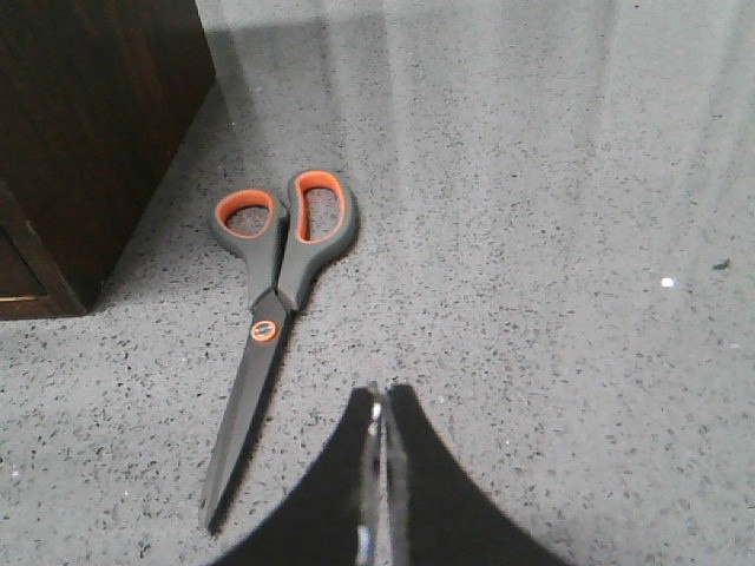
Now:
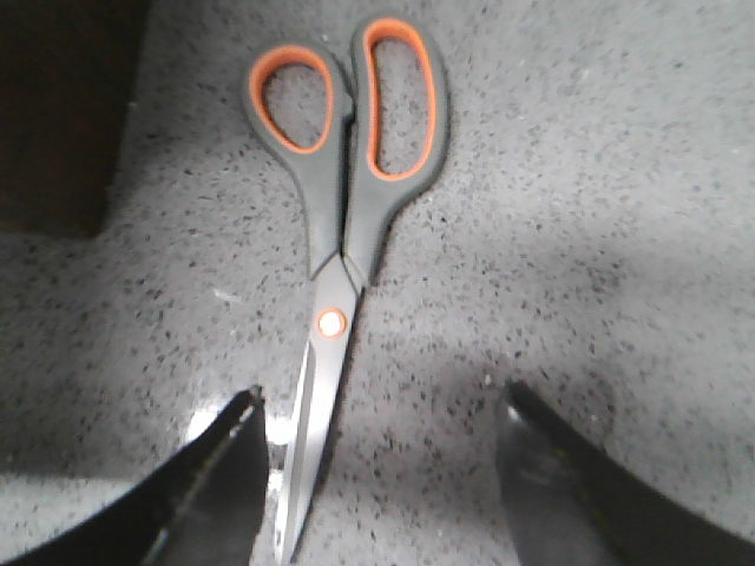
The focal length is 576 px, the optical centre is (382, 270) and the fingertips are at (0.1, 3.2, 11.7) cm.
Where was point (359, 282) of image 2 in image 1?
[289, 306]
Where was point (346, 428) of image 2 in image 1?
[275, 414]
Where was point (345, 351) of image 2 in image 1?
[274, 352]
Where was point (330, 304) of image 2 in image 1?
[264, 320]
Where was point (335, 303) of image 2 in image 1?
[268, 319]
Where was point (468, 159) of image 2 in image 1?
[374, 237]
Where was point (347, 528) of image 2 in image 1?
[273, 494]
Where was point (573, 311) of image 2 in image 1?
[464, 310]
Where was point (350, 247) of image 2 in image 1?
[282, 284]
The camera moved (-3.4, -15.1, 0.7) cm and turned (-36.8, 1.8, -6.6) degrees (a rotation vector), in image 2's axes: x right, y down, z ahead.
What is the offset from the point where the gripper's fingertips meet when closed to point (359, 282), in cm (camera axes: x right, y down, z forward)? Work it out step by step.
In image 1: (289, 306)
Lens distortion: small
Corrected for the turn = (289, 306) rotated by (36.8, -1.8, 6.6) degrees = (270, -124)
Disparity in y = -124 − 282 = -406 px
Pixels from centre = -124 − 270 = -394 px
Depth = (focal length × move down − pixels from centre × move ahead) / disparity = (576 × (-15.1) − (-394) × 0.7) / (-406) = (-8697.6 − (-275.8)) / (-406) = -8421.8 / (-406) = 20.7 cm
Right of the camera = (x − centre x) × depth / focal length = (359 − 382) × 20.7 / 576 = -0.8 cm
Down from the camera = (y − centre y) × depth / focal length = (282 − 270) × 20.7 / 576 = 0.4 cm
From the fingertips = (right, down, depth) − fingertips = (-0.8, 0.4, 20.7) − (0.1, 3.2, 11.7) = (-0.9, -2.8, 9.0) cm
Between the fingers? no
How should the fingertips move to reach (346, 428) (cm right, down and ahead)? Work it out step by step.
In image 1: (275, 414)
Lens distortion: small
Corrected for the turn = (275, 414) rotated by (36.8, -1.8, 6.6) degrees = (255, 13)
Disparity in y = 13 − 428 = -415 px
Pixels from centre = 13 − 270 = -257 px
Depth = (focal length × move down − pixels from centre × move ahead) / disparity = (576 × (-15.1) − (-257) × 0.7) / (-415) = (-8697.6 − (-179.9)) / (-415) = -8517.7 / (-415) = 20.5 cm
Right of the camera = (x − centre x) × depth / focal length = (346 − 382) × 20.5 / 576 = -1.3 cm
Down from the camera = (y − centre y) × depth / focal length = (428 − 270) × 20.5 / 576 = 5.6 cm
From the fingertips = (right, down, depth) − fingertips = (-1.3, 5.6, 20.5) − (0.1, 3.2, 11.7) = (-1.4, 2.4, 8.8) cm
Between the fingers? no
